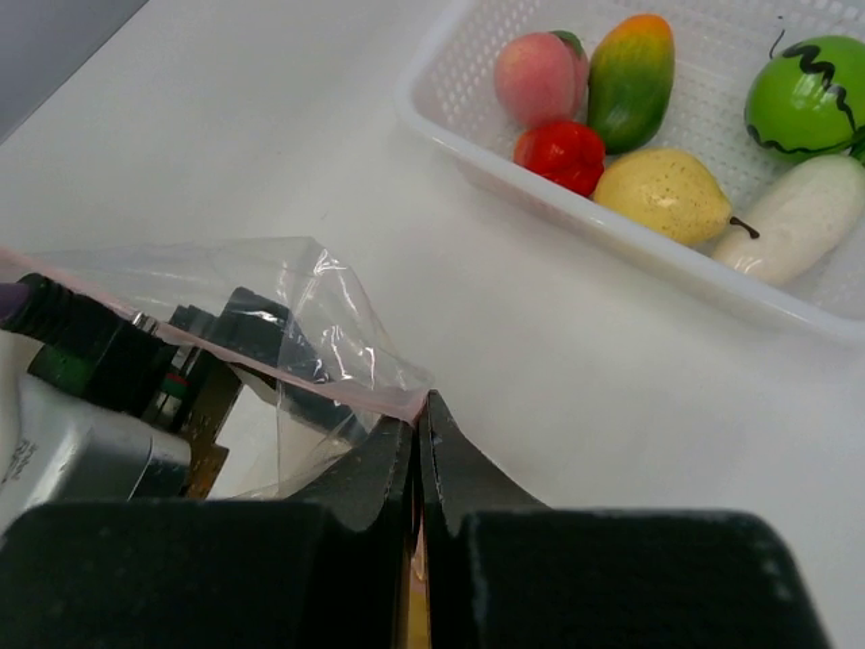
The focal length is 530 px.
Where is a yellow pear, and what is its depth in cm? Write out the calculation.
Position in the image: (662, 188)
Edge pixels: (614, 164), (728, 219)
Span in the image = sqrt((728 - 614)^2 + (219 - 164)^2) = 127 px
Real span: about 8.4 cm
Depth = focal length * real span / span in the image = 530 * 8.4 / 127 = 35.1 cm
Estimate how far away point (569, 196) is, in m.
0.326
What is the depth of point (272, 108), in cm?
51.2
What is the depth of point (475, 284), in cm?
42.6
